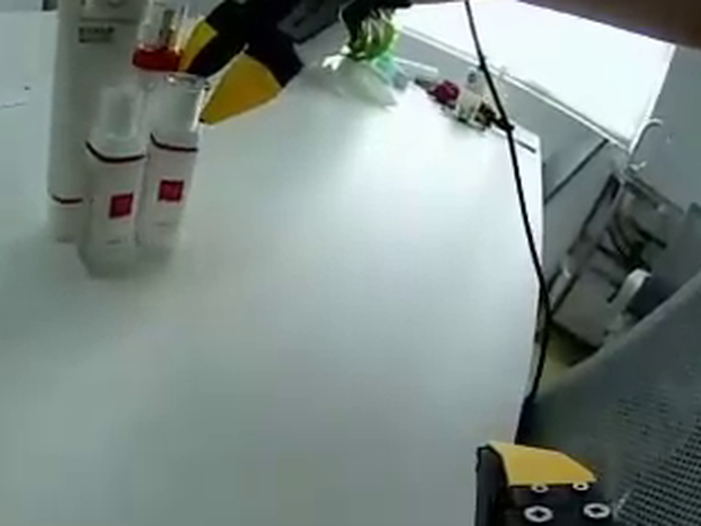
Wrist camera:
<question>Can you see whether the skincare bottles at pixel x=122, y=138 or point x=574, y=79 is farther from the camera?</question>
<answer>Point x=574, y=79.</answer>
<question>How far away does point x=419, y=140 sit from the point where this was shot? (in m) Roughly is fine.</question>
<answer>About 0.83 m.</answer>
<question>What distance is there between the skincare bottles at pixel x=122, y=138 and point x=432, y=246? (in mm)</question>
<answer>About 335 mm.</answer>
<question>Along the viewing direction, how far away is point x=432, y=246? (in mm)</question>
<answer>About 484 mm.</answer>
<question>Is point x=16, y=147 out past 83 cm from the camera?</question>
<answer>Nope.</answer>
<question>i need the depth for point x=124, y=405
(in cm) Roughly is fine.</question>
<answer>About 20 cm.</answer>
